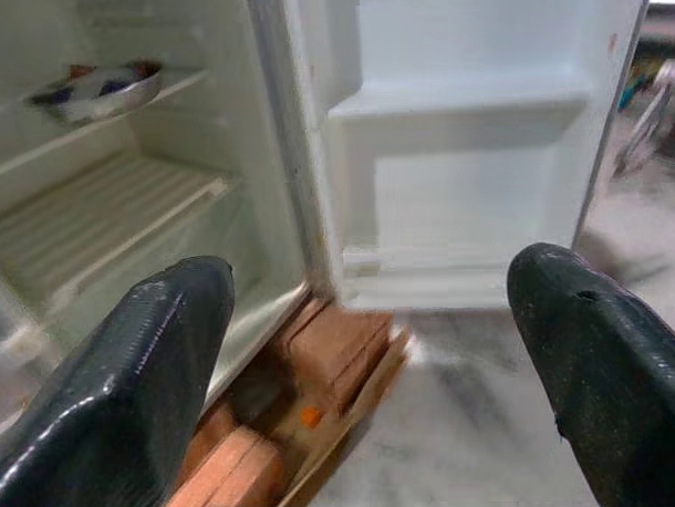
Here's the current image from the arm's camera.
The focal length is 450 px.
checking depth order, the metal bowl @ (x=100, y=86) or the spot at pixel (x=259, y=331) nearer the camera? The closer one is the metal bowl @ (x=100, y=86).
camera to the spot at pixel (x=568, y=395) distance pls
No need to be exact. Approximately 8 centimeters.
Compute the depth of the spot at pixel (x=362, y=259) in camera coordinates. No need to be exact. Depth: 71 centimeters.
